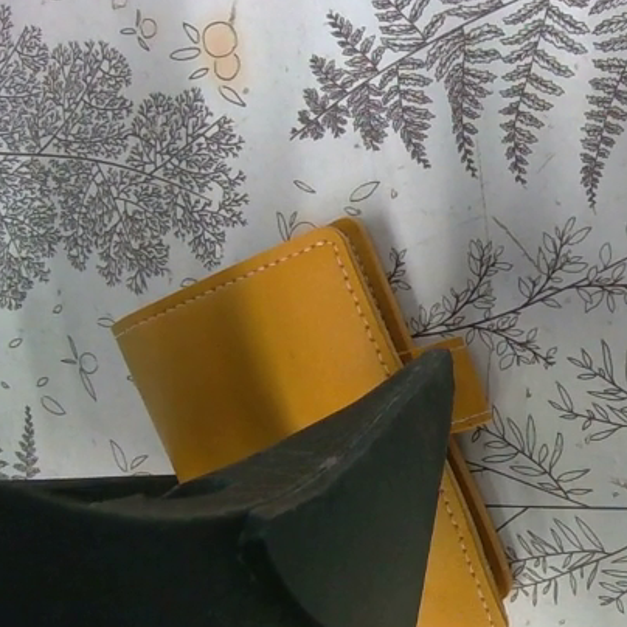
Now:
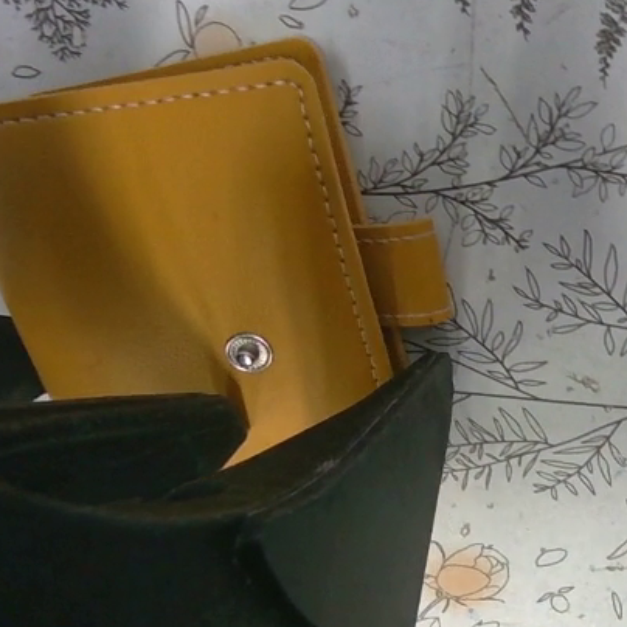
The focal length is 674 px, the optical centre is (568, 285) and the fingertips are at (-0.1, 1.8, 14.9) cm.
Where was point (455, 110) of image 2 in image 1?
[478, 255]
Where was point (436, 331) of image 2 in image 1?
[490, 450]
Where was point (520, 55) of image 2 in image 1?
[522, 200]
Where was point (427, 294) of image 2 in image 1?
[465, 401]
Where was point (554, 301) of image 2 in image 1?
[587, 410]
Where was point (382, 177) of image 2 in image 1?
[430, 320]
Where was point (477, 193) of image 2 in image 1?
[505, 321]
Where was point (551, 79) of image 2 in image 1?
[550, 215]
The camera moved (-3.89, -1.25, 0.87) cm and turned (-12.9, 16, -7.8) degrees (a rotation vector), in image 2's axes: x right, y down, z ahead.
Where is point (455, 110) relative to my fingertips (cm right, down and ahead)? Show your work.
In image 1: (478, 255)
Lens distortion: small
Corrected for the turn = (478, 255) rotated by (12.9, -16, 7.8) degrees = (282, 61)
Shift in x = 282 - 455 = -173 px
Pixels from centre = 282 - 568 = -286 px
Depth = (focal length × move right - pixels from centre × move ahead) / shift = (674 × (-3.89) - (-286) × 0.87) / (-173) = (-2621.86 - (-248.82)) / (-173) = -2373.04 / (-173) = 13.7 cm
Right of the camera = (x - centre x) × depth / focal length = (455 - 568) × 13.7 / 674 = -2.3 cm
Down from the camera = (y - centre y) × depth / focal length = (110 - 285) × 13.7 / 674 = -3.6 cm
From the fingertips = (right, down, depth) - fingertips = (-2.3, -3.6, 13.7) - (-0.1, 1.8, 14.9) = (-2.2, -5.4, -1.2) cm
If I closed now, would that point be between the fingertips? no
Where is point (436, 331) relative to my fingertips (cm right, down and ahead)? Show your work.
In image 1: (490, 450)
Lens distortion: small
Corrected for the turn = (490, 450) rotated by (12.9, -16, 7.8) degrees = (280, 275)
Shift in x = 280 - 436 = -156 px
Pixels from centre = 280 - 568 = -288 px
Depth = (focal length × move right - pixels from centre × move ahead) / shift = (674 × (-3.89) - (-288) × 0.87) / (-156) = (-2621.86 - (-250.56)) / (-156) = -2371.3 / (-156) = 15.2 cm
Right of the camera = (x - centre x) × depth / focal length = (436 - 568) × 15.2 / 674 = -3.0 cm
Down from the camera = (y - centre y) × depth / focal length = (331 - 285) × 15.2 / 674 = 1.0 cm
From the fingertips = (right, down, depth) - fingertips = (-3.0, 1.0, 15.2) - (-0.1, 1.8, 14.9) = (-2.9, -0.8, 0.3) cm
If I closed now, would that point be between the fingertips? maybe
